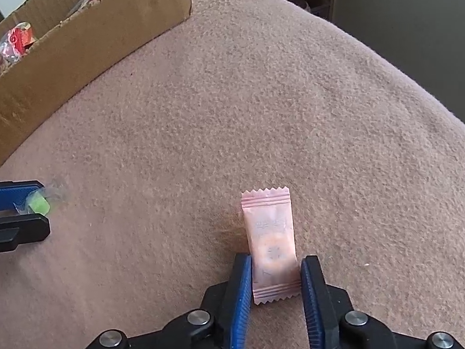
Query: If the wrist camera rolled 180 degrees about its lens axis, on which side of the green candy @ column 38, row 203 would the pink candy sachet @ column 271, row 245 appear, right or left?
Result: left
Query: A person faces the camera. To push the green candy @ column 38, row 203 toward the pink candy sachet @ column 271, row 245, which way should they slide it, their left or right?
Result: left
